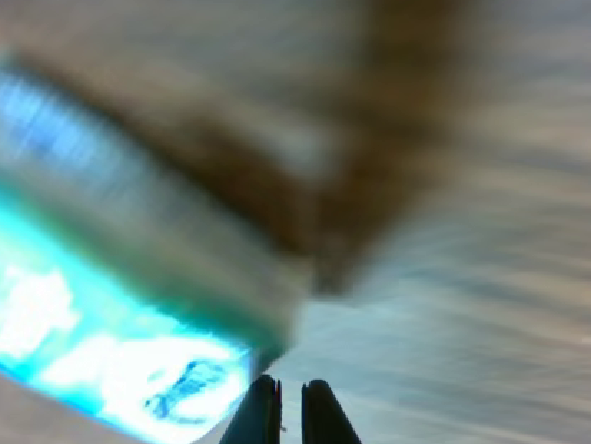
depth from camera for the point at column 382, row 231
Use a full sentence. The image puts the point at column 382, row 231 at a depth of 3.7 inches.
Need depth of the point at column 561, row 320 from the camera. Use a full sentence. The point at column 561, row 320 lies at roughly 3.9 inches from the camera.
Roughly how far is the point at column 382, row 231 from the point at column 295, row 181 in the actual scene? Use a full sentence. The point at column 382, row 231 and the point at column 295, row 181 sit about 0.8 inches from each other.
Which one's nearer, the point at column 146, row 118 or the point at column 544, row 427? Use a full sentence. Comparing the point at column 146, row 118 and the point at column 544, row 427, the smaller distance from the camera belongs to the point at column 146, row 118.
How far back from the lens is the point at column 472, row 162? Use a full sentence. The distance from the camera to the point at column 472, row 162 comes out to 3.3 inches.
Please tell me the depth of the point at column 295, row 181 as seen from the camera. Use a full sentence. From the viewpoint of this photo, the point at column 295, row 181 is 3.6 inches away.
Estimate the true distance between the point at column 472, row 162 and the point at column 561, row 320. Use a full sentence. The real-world distance between the point at column 472, row 162 and the point at column 561, row 320 is approximately 1.7 inches.
